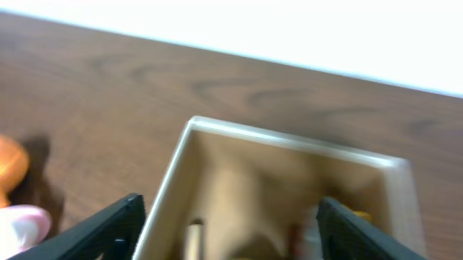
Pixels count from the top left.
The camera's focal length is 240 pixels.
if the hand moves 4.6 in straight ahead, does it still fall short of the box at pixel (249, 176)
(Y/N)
Y
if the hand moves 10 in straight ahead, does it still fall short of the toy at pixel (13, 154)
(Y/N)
N
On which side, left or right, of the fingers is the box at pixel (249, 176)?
right
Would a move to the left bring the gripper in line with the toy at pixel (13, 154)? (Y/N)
Y
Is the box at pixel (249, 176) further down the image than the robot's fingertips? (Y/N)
N
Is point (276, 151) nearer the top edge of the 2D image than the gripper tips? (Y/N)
Y
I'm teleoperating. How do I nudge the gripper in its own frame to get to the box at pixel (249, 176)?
right by 0.9 in, down by 3.9 in and forward by 6.4 in
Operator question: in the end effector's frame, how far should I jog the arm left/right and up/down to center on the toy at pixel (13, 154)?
left by 9.9 in and down by 2.7 in
